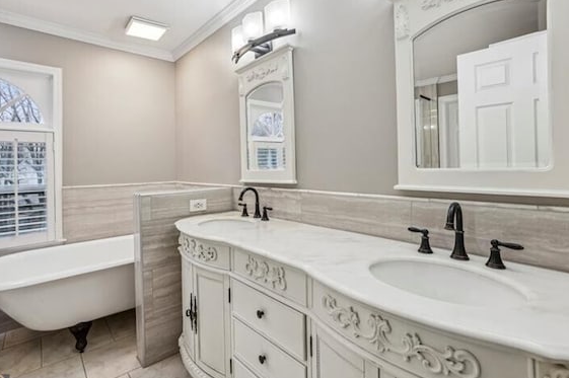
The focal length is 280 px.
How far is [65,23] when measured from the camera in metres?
2.40

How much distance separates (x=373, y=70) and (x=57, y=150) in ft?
9.00

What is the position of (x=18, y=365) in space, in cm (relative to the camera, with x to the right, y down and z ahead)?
(-179, 118, 186)

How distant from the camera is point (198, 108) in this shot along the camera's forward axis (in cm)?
283

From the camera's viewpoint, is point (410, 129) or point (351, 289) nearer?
point (351, 289)

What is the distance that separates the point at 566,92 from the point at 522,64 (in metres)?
0.17

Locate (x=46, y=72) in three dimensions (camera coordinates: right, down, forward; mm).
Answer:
(-2144, -1049, 2399)

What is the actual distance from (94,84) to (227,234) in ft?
7.72

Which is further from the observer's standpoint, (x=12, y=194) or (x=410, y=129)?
(x=12, y=194)

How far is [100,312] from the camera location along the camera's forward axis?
2051 mm

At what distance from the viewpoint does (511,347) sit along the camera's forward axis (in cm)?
58

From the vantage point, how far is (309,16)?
1.72 metres

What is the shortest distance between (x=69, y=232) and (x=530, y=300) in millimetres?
3207

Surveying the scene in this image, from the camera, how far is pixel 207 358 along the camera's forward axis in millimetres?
1569

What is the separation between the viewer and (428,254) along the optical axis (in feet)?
3.80

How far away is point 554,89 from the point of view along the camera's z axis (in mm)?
961

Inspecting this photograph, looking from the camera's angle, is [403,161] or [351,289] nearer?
[351,289]

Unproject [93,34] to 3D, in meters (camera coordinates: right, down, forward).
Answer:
(-1.86, -1.50, 2.61)

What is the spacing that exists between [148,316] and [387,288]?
1734 millimetres

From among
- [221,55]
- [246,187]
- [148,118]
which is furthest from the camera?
[148,118]

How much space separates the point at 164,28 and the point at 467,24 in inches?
97.4

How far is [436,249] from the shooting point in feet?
4.01

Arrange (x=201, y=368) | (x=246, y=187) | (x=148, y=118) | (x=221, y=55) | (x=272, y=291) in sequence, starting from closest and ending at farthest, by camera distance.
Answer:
(x=272, y=291) < (x=201, y=368) < (x=246, y=187) < (x=221, y=55) < (x=148, y=118)
